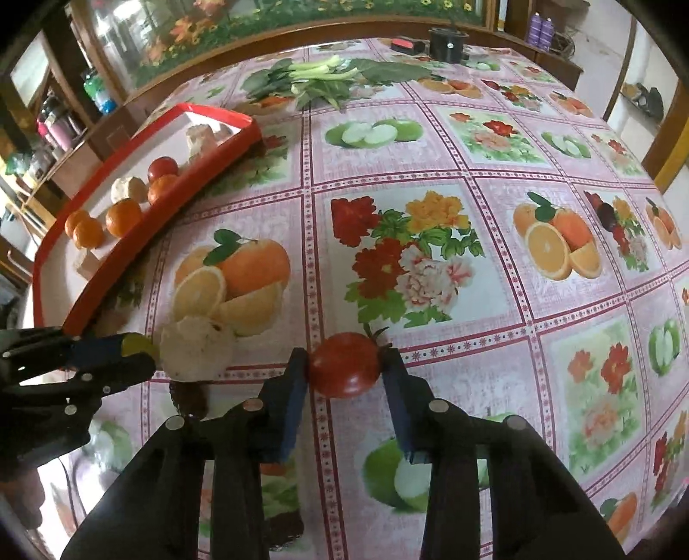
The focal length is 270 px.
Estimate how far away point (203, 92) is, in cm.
32.3
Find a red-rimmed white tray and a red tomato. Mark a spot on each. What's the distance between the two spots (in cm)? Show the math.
Red-rimmed white tray: at (166, 138), depth ≈ 25.1 cm
Red tomato: at (343, 366), depth ≈ 10.3 cm
Gap in the image plane ≈ 32.5 cm
Depth gap = 25.1 - 10.3 = 14.8 cm
Total distance = √(gap in the image plane² + depth gap²) = √(32.5² + 14.8²) = 35.7 cm
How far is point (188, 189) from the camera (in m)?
0.170
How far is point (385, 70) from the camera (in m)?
0.256
